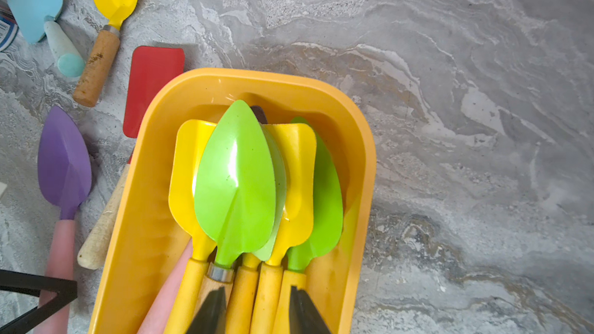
> How far must the end effector move forward until its tips are level with the yellow-orange shallow plastic storage box located at column 142, row 209? [inches]
3.8 in.
> The yellow-orange shallow plastic storage box located at column 142, row 209: left or right of the hand?
Left.
